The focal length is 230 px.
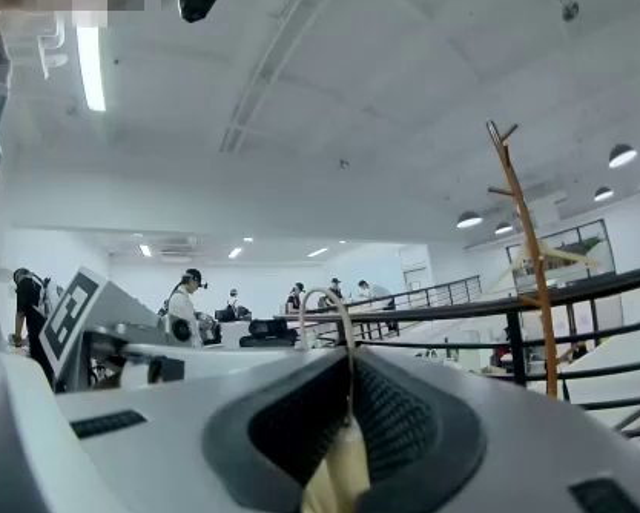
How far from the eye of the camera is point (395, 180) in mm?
4600

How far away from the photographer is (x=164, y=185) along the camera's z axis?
9.682 ft

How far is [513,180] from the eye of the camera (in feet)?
1.981

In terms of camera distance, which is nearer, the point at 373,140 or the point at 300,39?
the point at 300,39

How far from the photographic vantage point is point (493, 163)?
3818mm

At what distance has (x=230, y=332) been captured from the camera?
89.27 inches

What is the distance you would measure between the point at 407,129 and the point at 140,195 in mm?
4141

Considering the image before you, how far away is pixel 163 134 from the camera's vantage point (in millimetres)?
2680

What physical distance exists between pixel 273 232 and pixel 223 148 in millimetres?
1480

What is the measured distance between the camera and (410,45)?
1.823m

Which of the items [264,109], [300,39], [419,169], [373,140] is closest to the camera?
[300,39]

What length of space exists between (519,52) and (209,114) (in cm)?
406.0

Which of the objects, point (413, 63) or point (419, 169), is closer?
point (413, 63)

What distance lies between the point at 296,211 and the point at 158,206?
2060mm

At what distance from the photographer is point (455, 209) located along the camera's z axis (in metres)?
5.428

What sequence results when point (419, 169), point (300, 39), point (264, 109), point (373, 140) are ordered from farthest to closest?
point (419, 169)
point (373, 140)
point (264, 109)
point (300, 39)

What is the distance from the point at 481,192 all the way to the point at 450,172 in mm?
1396

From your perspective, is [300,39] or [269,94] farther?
[269,94]

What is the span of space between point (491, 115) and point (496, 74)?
35.31 inches

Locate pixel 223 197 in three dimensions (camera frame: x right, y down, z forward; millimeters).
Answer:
(-1446, -846, 3289)

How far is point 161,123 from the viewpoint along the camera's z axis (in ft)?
8.176

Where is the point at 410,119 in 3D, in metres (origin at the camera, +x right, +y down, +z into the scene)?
(1.357, -2.110, 3.004)

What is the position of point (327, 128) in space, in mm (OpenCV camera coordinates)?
(77, -1893, 3126)
